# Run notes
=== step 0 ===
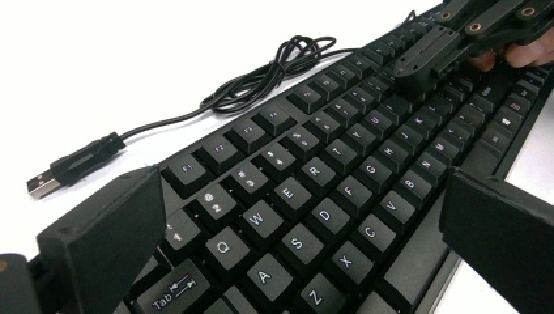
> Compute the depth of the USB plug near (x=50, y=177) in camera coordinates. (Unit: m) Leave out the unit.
0.136
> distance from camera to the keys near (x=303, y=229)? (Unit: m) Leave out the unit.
0.120
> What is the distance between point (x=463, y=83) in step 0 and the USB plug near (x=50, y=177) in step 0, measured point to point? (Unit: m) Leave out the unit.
0.263
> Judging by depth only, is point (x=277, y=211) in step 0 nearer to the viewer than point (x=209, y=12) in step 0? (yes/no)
Yes.
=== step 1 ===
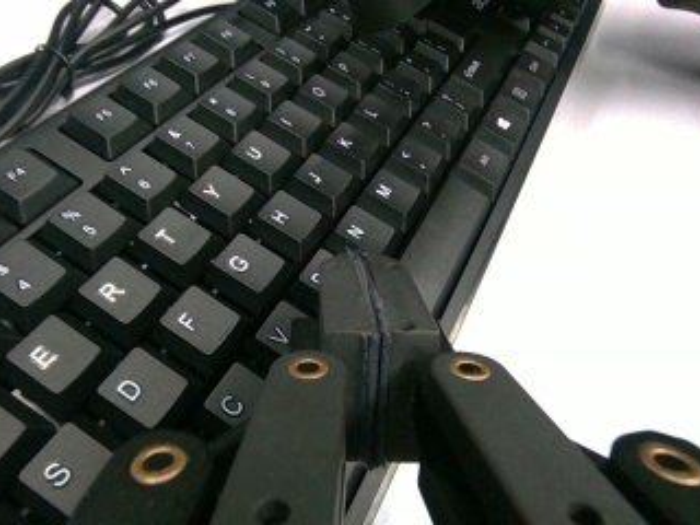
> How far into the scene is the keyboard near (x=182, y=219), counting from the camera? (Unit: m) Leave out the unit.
0.117
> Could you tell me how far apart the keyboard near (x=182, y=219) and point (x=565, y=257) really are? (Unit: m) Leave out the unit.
0.129
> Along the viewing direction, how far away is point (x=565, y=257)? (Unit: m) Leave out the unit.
0.171
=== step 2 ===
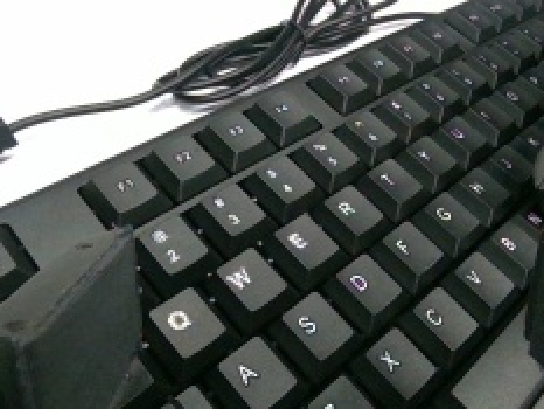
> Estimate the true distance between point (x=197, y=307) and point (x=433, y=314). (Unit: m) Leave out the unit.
0.059
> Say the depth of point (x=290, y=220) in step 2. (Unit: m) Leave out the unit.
0.141
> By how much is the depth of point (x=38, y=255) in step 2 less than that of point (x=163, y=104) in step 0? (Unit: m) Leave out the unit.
0.063
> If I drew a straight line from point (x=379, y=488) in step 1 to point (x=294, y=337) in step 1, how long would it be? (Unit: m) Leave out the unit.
0.038
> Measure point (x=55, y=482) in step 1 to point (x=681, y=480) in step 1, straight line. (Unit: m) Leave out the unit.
0.094
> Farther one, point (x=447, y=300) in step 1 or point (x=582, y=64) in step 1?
point (x=582, y=64) in step 1
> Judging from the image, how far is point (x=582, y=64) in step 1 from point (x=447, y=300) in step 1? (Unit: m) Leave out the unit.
0.188
